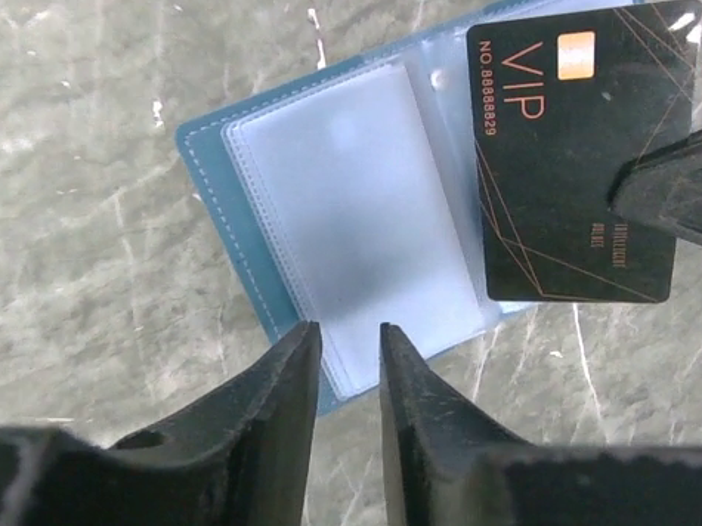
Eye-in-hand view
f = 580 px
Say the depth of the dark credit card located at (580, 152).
15 centimeters
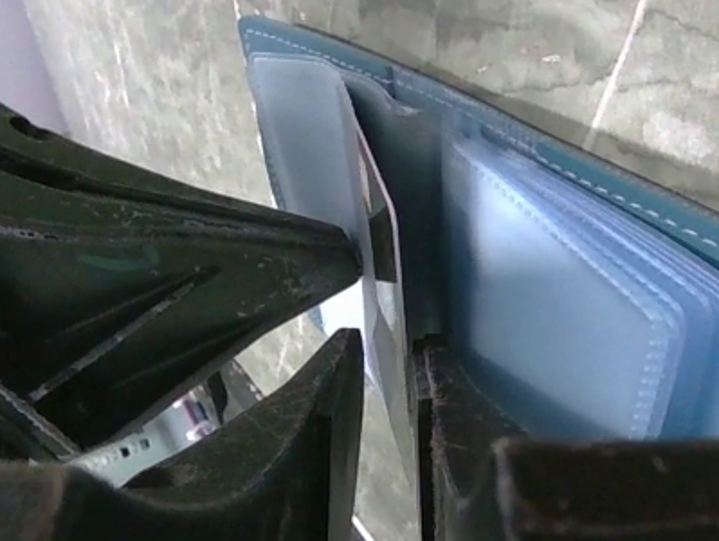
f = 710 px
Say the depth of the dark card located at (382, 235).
14 centimeters
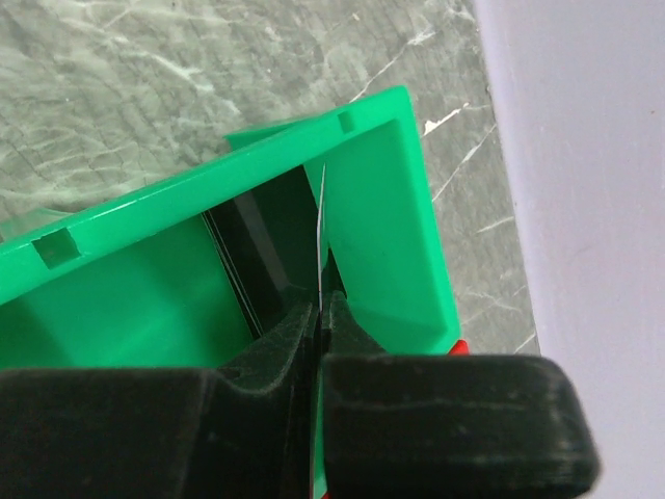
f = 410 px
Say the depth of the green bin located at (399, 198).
17 centimeters
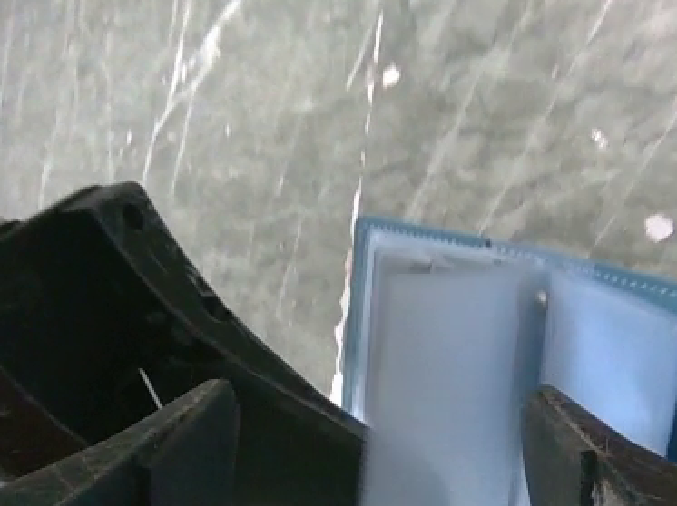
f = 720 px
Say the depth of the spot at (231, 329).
20 centimeters
